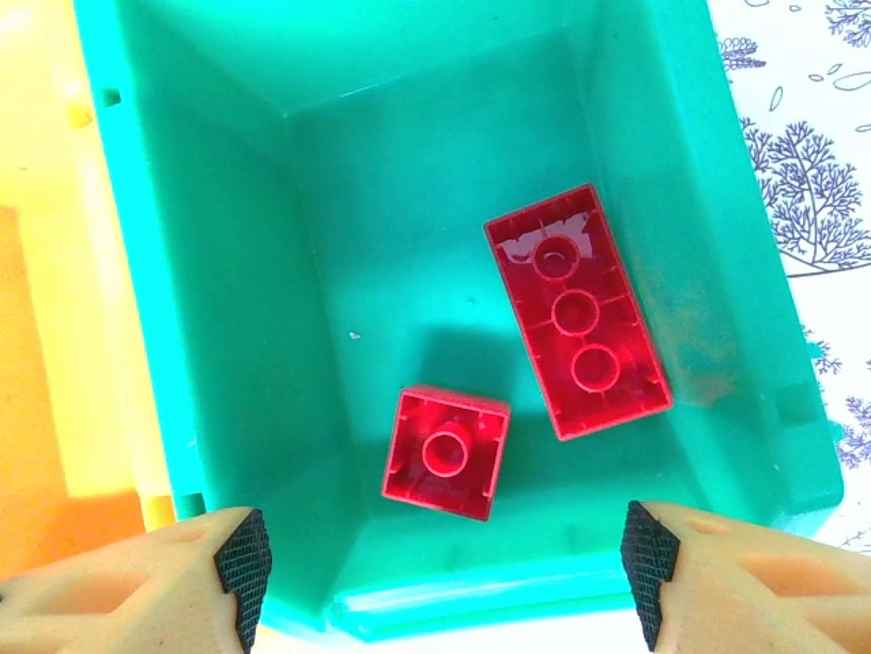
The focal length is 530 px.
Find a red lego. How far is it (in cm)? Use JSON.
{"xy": [596, 367], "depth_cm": 14.7}
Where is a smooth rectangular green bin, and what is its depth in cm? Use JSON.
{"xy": [313, 156], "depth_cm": 18.3}
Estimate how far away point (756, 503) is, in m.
0.102
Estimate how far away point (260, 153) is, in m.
0.159
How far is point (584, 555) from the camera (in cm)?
12.8
